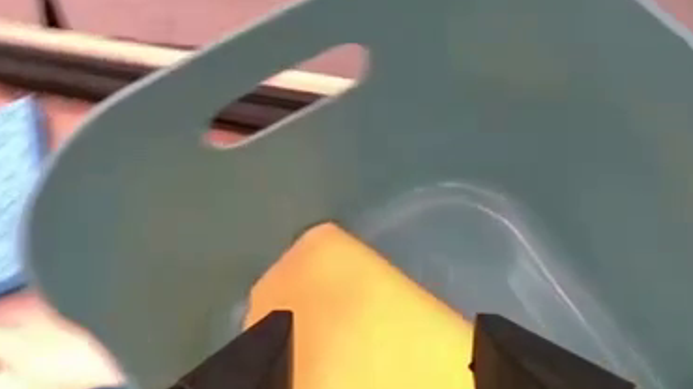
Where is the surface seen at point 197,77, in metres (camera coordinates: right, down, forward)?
(-0.047, -0.036, 0.192)

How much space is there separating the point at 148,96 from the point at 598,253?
0.173 m

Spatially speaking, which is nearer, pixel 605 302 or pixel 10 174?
pixel 605 302

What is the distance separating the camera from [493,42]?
0.213 metres

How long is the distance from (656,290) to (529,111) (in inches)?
3.05

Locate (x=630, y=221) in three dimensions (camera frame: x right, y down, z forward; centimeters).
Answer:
(9.7, 0.9, 21.0)

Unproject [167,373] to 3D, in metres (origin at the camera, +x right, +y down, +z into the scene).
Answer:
(-0.064, 0.064, 0.211)

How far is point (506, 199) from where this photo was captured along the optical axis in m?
0.271

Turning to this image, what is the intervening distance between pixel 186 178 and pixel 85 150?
42 mm

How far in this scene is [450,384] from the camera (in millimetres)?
229

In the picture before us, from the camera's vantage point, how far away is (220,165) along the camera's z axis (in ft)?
0.730

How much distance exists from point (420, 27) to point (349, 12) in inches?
1.05

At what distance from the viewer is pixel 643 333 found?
229 millimetres

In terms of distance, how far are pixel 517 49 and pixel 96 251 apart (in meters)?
0.154

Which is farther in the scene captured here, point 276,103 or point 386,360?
point 276,103

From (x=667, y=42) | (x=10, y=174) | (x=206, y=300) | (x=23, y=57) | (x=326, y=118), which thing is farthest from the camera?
(x=23, y=57)

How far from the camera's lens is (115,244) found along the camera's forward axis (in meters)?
0.200

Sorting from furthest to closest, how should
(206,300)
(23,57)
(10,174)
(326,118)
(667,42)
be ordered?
(23,57), (10,174), (206,300), (326,118), (667,42)

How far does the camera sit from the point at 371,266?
26.0 cm

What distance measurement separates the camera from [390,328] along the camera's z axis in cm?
24.3

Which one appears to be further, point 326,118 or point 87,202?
point 326,118

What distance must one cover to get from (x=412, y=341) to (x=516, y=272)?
5.6cm

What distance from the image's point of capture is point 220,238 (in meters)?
0.244
